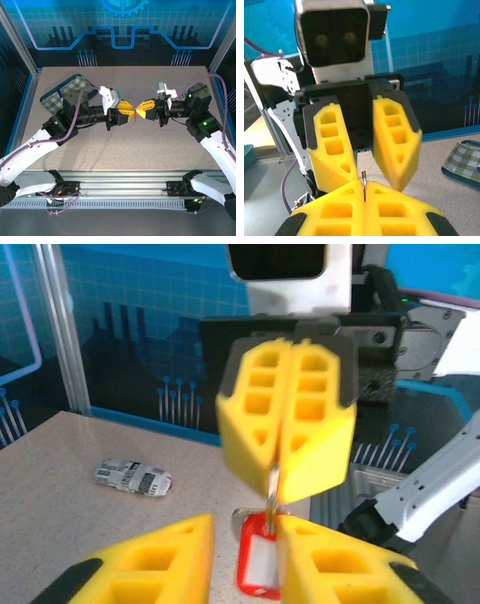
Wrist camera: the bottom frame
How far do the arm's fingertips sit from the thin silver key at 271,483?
18mm.
